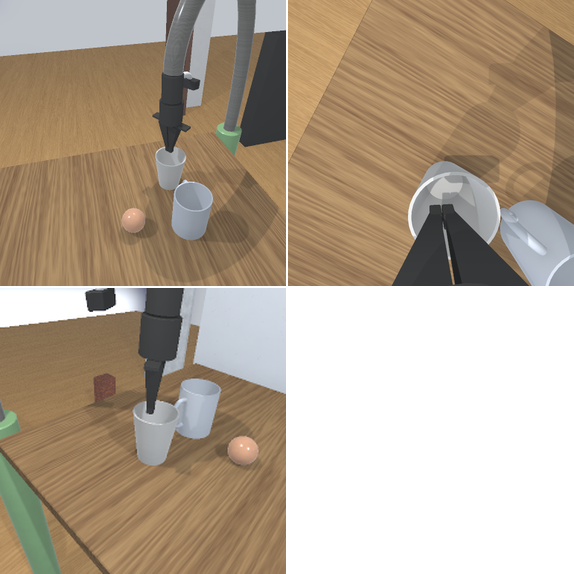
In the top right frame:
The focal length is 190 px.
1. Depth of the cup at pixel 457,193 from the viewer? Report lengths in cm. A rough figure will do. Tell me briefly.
27cm or so.
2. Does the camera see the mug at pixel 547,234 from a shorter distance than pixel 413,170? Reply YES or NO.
YES.
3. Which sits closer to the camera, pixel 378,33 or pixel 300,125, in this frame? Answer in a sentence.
Pixel 378,33 is closer to the camera.
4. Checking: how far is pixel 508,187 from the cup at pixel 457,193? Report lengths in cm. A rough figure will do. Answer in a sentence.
I'd say 8cm.
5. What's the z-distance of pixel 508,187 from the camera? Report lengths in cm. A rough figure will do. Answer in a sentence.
It's roughly 28cm from the lens.
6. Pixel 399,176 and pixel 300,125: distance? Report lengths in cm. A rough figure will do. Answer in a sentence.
The distance is about 104cm.
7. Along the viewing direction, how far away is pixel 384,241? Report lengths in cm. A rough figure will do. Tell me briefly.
Close to 28cm.
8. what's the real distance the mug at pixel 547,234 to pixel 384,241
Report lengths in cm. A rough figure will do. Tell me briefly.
approx 22cm
